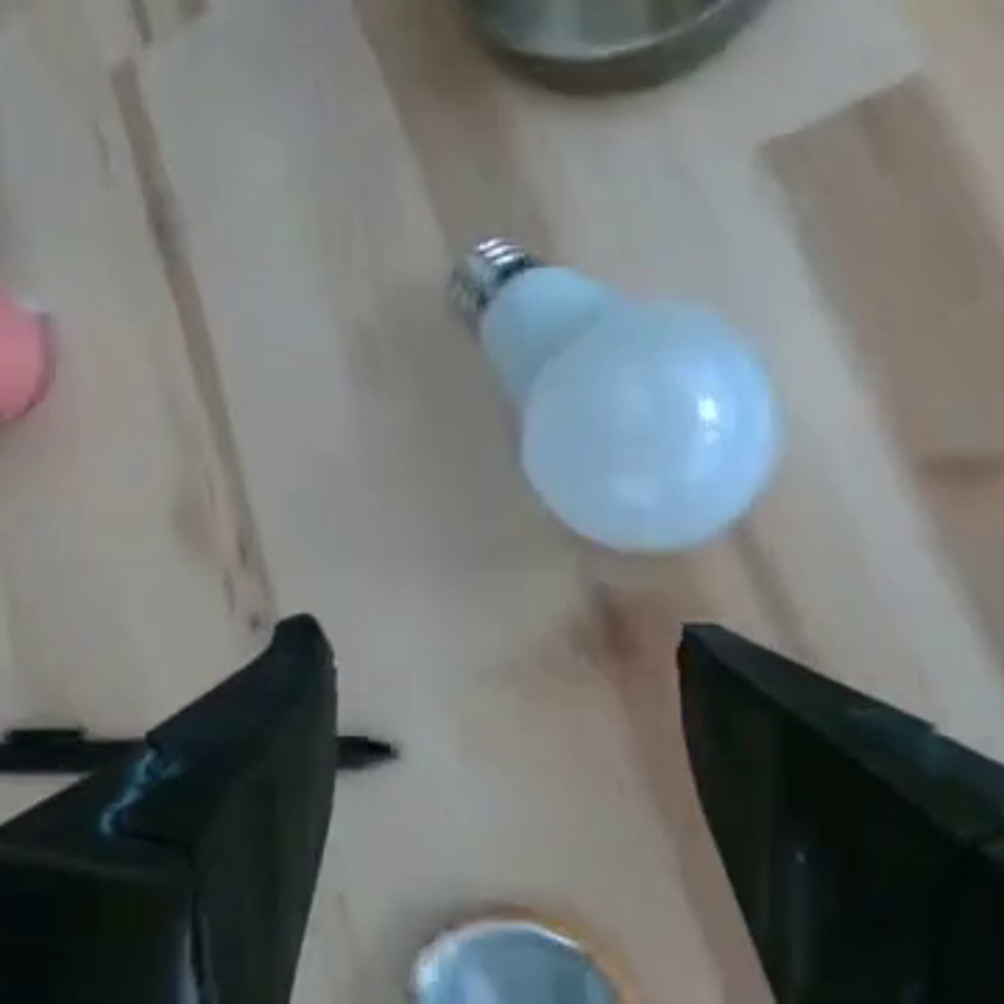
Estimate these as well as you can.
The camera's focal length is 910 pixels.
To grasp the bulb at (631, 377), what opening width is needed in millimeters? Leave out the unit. 65
